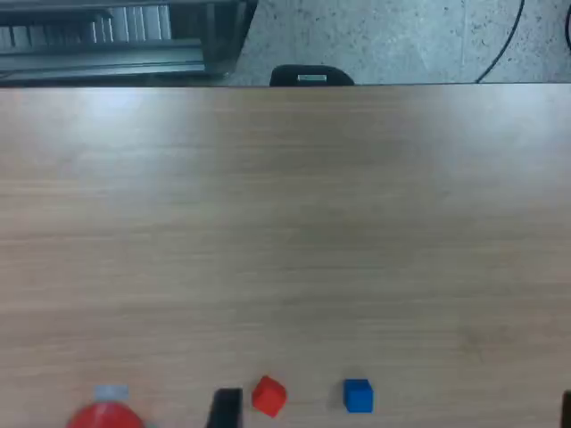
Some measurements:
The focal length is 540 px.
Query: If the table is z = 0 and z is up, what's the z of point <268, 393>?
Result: 1.1 inches
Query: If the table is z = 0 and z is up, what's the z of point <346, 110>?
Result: 0.0 inches
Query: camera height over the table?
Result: 21.2 inches
